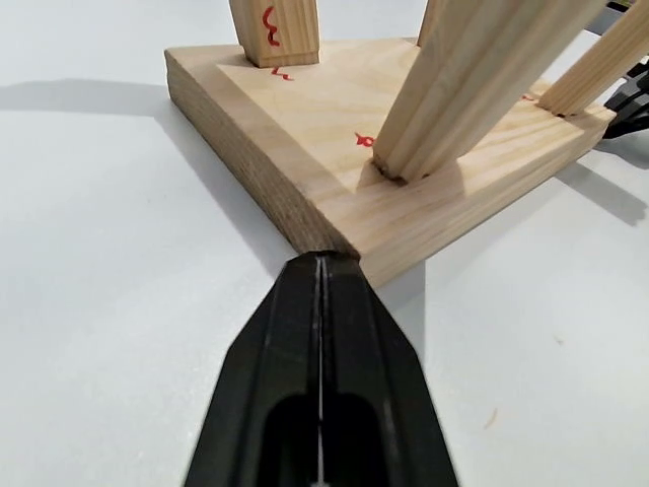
In three-dimensional space, how far apart are the point at (419, 286) and the point at (455, 207)? -> About 3.1cm.
What's the camera depth reading for the point at (269, 42)? -> About 14.5cm.
Is the point at (505, 220) more in the foreground than the point at (134, 223)? -> No.
Nearer to camera: the point at (601, 188), or the point at (419, 286)? -> The point at (419, 286).
